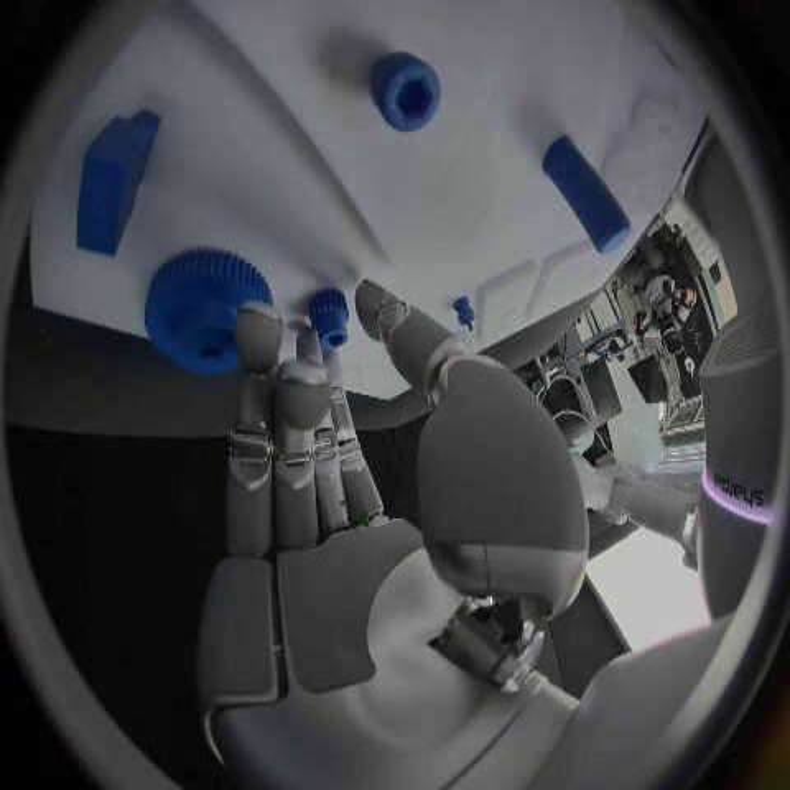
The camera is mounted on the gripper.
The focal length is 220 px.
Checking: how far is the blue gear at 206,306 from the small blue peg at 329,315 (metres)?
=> 0.057
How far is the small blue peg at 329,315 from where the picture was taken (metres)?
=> 0.105
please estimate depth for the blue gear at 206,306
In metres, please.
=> 0.066
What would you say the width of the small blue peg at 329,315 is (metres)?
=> 0.018
